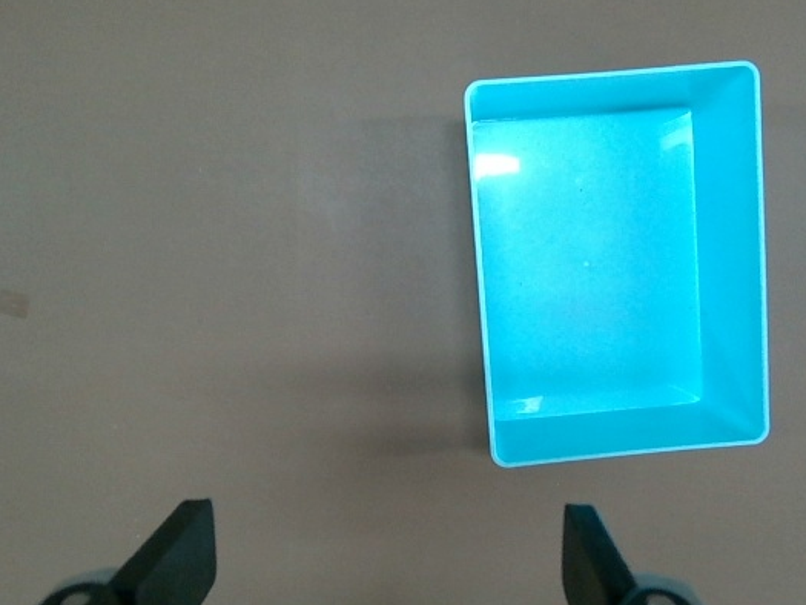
the box how wide
Tell me briefly. Somewhere near 0.253 m.
What's the range from the camera to the box? Tell me briefly. Roughly 0.539 m from the viewpoint.
